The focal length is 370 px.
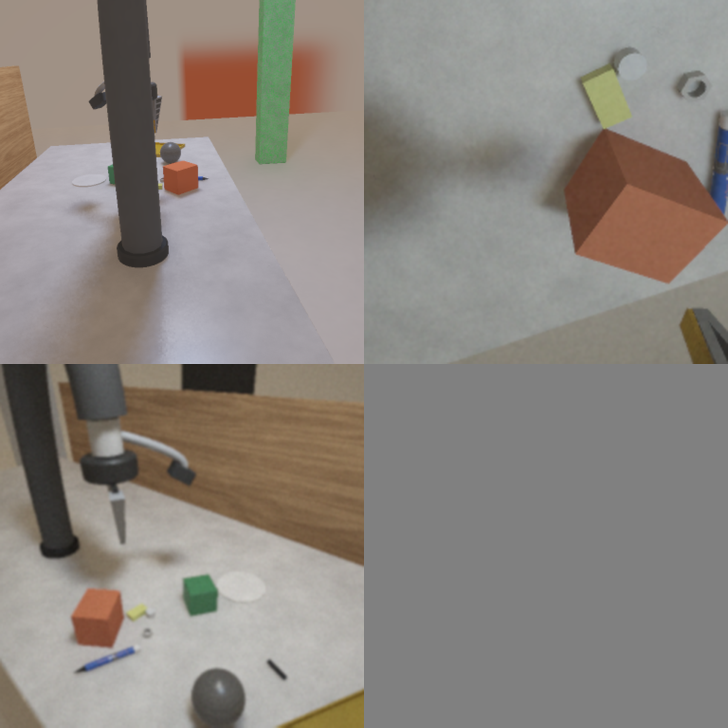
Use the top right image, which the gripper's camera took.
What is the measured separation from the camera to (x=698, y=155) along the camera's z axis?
267mm

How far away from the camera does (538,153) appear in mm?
257

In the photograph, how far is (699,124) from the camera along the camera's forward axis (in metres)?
0.253

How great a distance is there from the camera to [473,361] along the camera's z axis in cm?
167.2

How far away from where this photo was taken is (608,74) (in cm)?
21.6

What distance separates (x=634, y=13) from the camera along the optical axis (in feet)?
0.675

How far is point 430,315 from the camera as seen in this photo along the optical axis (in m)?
0.358

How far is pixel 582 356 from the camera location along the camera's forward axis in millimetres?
1691
